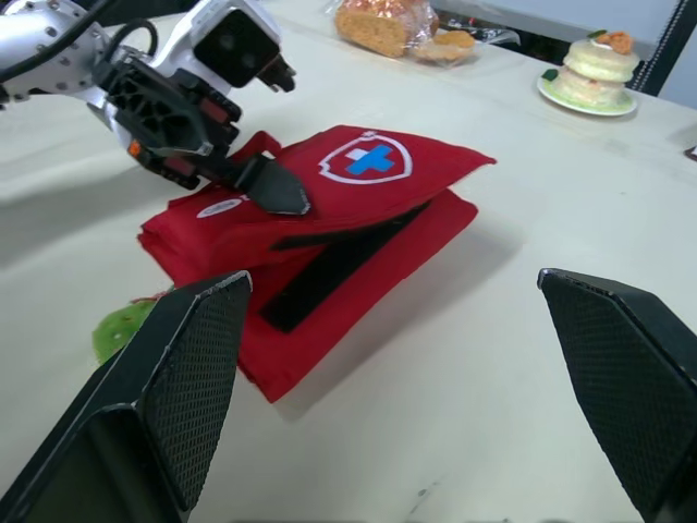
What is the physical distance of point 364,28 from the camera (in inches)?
26.46

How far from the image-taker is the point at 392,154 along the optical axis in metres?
0.291

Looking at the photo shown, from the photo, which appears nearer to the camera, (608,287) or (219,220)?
(608,287)

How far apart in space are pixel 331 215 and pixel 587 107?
1.511ft

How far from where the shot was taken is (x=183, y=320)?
0.070 metres

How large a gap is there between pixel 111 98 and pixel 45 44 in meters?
0.078

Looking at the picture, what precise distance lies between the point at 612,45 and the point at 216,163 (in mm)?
509

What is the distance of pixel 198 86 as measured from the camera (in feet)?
0.795

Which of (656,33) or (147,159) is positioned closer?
(147,159)

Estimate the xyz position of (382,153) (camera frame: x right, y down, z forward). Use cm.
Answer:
(2.2, -7.5, 29.2)

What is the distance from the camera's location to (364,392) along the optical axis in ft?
0.778

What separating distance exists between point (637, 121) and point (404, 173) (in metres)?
0.480

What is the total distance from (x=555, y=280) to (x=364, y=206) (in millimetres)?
163

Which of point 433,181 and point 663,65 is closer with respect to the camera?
point 433,181

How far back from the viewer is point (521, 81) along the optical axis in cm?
63.9

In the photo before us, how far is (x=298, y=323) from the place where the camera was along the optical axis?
23.2 cm

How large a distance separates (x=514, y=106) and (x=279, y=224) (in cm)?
47.3

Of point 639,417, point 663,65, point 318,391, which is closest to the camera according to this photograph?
point 639,417

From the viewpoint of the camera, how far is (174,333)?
67mm

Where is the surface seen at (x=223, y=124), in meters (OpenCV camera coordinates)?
(-0.078, -0.084, 0.258)

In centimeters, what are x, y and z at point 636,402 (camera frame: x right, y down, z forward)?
(4.7, 2.3, 6.8)

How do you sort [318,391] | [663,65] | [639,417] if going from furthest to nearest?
1. [663,65]
2. [318,391]
3. [639,417]

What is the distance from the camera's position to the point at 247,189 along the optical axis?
255mm
